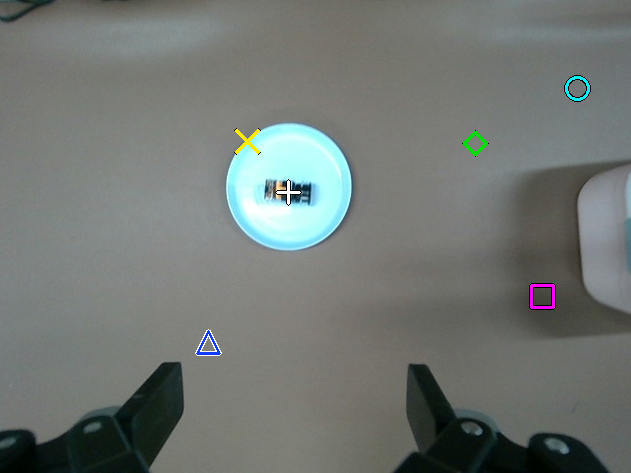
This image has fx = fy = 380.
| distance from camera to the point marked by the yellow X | 0.57 m. |
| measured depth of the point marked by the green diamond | 0.57 m. |
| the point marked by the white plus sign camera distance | 0.54 m. |
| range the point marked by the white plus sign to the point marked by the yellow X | 0.10 m. |
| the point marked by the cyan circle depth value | 0.57 m. |
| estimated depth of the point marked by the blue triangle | 0.59 m. |
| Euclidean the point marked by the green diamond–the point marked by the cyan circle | 0.17 m. |
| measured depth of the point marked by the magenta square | 0.58 m. |
